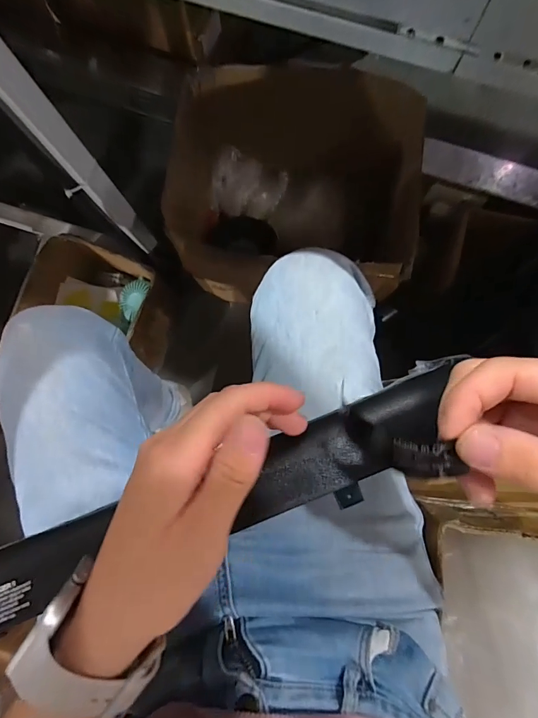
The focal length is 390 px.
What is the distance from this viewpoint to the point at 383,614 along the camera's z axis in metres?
0.33

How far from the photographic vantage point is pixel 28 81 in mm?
408

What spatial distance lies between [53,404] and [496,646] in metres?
0.52

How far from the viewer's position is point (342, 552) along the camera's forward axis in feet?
1.12

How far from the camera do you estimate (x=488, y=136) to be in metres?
1.05

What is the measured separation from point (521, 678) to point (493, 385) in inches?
15.83

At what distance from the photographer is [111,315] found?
953 mm

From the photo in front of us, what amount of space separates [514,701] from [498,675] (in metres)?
0.02

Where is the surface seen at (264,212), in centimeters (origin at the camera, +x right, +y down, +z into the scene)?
(-0.9, -32.6, 87.4)

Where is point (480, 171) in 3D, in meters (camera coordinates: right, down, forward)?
(0.427, -0.378, 0.791)

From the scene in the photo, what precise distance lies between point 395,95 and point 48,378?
650 millimetres

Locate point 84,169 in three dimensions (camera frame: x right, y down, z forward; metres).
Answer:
(-0.256, -0.263, 0.545)

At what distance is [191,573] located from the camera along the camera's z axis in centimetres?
16.8

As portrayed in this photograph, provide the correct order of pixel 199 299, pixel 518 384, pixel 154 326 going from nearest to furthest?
1. pixel 518 384
2. pixel 154 326
3. pixel 199 299

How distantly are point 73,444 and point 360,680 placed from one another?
1.027 ft

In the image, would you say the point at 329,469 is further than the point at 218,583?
No

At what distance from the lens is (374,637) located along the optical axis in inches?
11.95

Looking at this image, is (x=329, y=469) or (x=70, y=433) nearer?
(x=329, y=469)

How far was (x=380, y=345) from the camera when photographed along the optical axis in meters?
0.98

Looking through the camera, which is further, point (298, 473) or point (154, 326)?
point (154, 326)

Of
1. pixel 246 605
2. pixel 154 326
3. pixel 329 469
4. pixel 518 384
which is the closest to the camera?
pixel 518 384

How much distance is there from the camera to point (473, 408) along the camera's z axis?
164 millimetres

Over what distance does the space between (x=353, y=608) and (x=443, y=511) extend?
16.9cm
